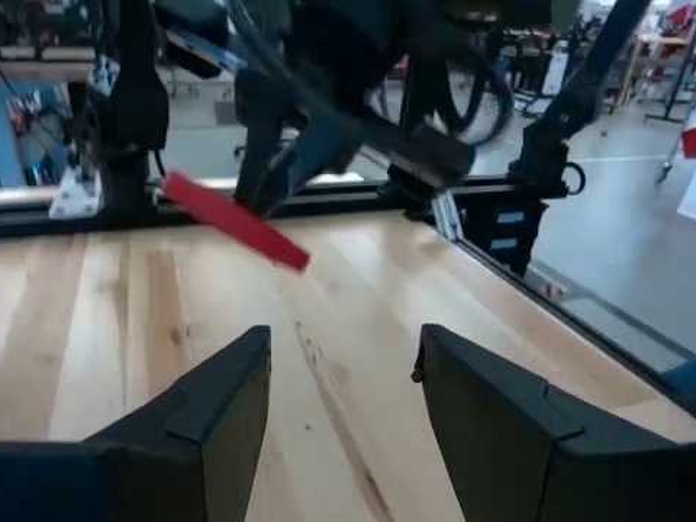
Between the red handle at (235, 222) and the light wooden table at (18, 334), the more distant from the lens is the light wooden table.
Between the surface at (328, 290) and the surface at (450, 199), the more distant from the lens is the surface at (450, 199).
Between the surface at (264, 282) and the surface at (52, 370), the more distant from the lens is the surface at (264, 282).
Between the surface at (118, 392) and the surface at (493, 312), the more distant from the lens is the surface at (493, 312).
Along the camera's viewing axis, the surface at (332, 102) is 230 mm out.
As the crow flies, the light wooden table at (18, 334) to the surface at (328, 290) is 259 mm.
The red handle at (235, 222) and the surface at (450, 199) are 422 mm apart.
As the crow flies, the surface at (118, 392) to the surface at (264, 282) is 177 mm.
